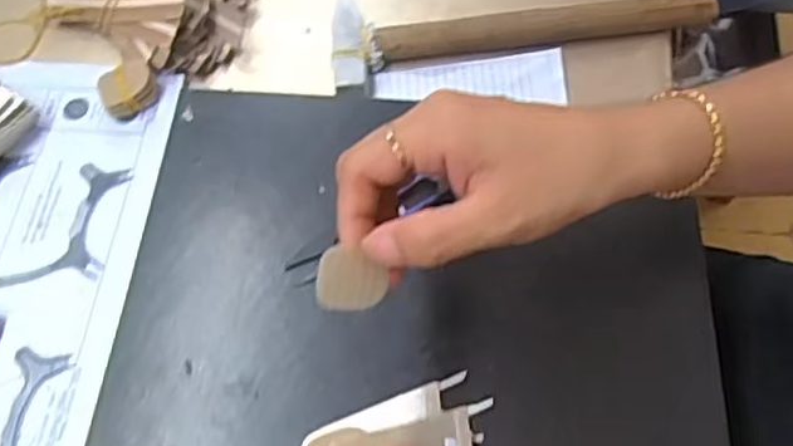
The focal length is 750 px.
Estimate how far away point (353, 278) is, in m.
0.290
